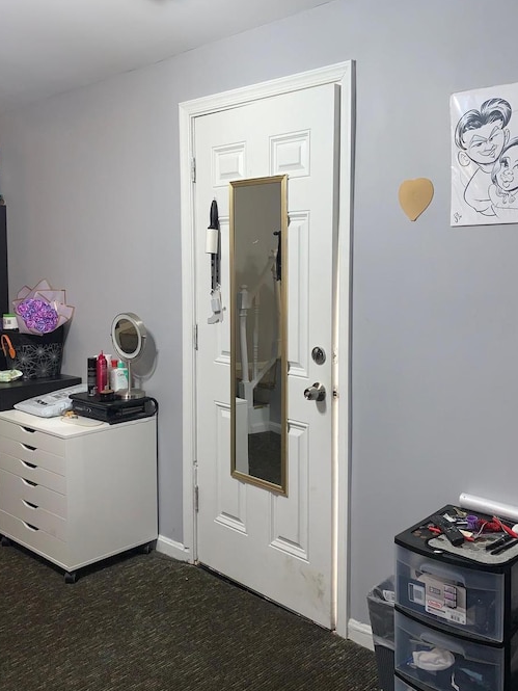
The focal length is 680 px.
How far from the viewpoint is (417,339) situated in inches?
91.7

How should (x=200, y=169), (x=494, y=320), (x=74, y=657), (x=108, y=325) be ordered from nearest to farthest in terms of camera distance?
(x=494, y=320)
(x=74, y=657)
(x=200, y=169)
(x=108, y=325)

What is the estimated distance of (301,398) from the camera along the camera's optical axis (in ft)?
8.85

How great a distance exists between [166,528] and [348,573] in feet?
3.67

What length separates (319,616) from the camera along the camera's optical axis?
269cm

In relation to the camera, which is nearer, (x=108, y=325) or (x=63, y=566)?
(x=63, y=566)

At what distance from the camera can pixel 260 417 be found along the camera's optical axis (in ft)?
9.43

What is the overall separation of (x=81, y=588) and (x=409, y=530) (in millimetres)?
1643

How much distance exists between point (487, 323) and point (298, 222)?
85 cm

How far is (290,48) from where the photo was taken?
8.56ft

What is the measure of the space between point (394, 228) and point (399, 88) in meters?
0.48

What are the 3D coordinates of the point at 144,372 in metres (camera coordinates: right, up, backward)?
(-0.58, -0.13, -3.43)

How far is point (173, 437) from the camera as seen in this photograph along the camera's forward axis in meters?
3.30

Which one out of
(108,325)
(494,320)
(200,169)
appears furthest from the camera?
(108,325)

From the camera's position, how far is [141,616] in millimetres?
2786

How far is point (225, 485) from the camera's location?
10.0ft

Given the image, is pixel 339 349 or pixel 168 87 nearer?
pixel 339 349

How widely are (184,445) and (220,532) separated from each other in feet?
1.43

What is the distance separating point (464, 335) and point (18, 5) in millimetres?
2039

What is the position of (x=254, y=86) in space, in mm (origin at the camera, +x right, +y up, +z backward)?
(-17, 1060, -2733)

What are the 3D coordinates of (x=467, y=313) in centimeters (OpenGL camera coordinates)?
(68, 11, -219)

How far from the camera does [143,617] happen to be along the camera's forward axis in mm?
2778

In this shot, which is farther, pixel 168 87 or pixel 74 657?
pixel 168 87
